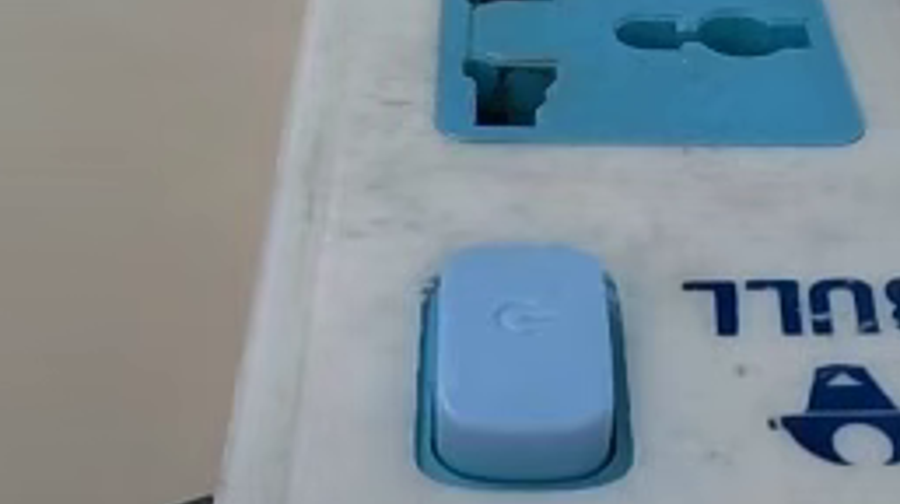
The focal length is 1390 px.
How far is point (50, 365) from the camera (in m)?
0.13
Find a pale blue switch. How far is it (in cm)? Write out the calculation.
Location: (520, 313)
Endpoints: (432, 364), (614, 364)
Size in the image = 614 - 432 = 182 px
True size ≈ 1.0 cm
Distance from the camera = focal length · true size / size in the image = 1390 · 1.0 / 182 = 7.6 cm
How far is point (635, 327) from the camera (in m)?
0.09
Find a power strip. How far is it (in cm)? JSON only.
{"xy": [684, 488], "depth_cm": 7.7}
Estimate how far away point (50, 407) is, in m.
0.13
